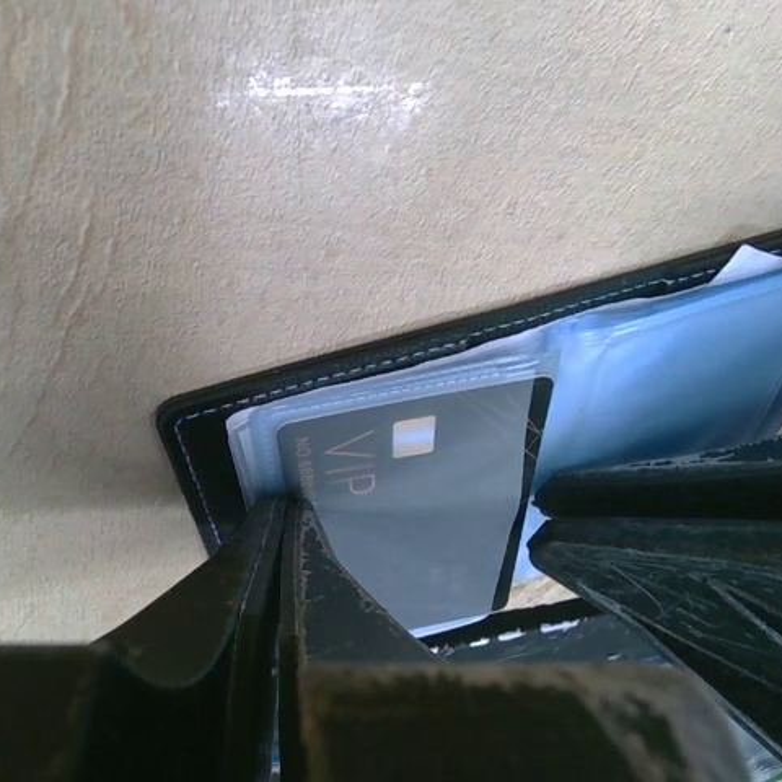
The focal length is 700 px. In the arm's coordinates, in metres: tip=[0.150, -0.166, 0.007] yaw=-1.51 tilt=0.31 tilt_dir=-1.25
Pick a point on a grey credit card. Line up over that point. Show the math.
Grey credit card: at (414, 468)
Going straight down, the gripper lands at: (277, 491)
Offset right in the image ≈ 0.028 m
Offset up in the image ≈ 0.007 m
Image right, in the arm's axes = (cos(yaw), sin(yaw)) = (cos(-1.51), sin(-1.51)) = (0.061, -0.998)
Image up, in the arm's axes = (-sin(yaw), cos(yaw)) = (0.998, 0.061)
Move = offset right · image right + offset up · image up = 0.028 · (0.061, -0.998) + 0.007 · (0.998, 0.061) = (0.009, -0.028) m
New position = tip + move = (0.150, -0.166) + (0.009, -0.028) = (0.159, -0.194) m
Length of the move = √(0.009² + (-0.028)²) = 0.029 m
Lined up before the move (within 0.02 m)? 0.029 ≥ 0.02, so no
